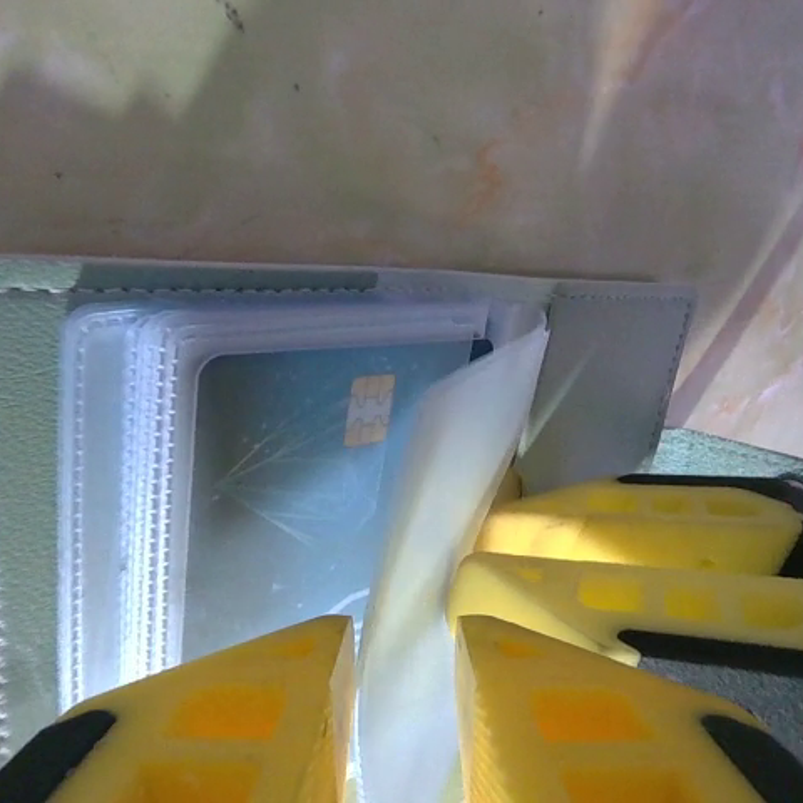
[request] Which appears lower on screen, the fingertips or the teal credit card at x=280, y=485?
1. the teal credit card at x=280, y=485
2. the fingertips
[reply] 2. the fingertips
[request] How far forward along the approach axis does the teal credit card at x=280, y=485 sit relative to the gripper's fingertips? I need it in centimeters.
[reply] 0.6cm
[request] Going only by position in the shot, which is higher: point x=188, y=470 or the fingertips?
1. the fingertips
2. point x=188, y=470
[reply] 2. point x=188, y=470
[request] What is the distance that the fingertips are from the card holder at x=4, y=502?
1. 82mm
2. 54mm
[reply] 2. 54mm
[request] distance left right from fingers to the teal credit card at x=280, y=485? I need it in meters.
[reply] 0.018m to the left
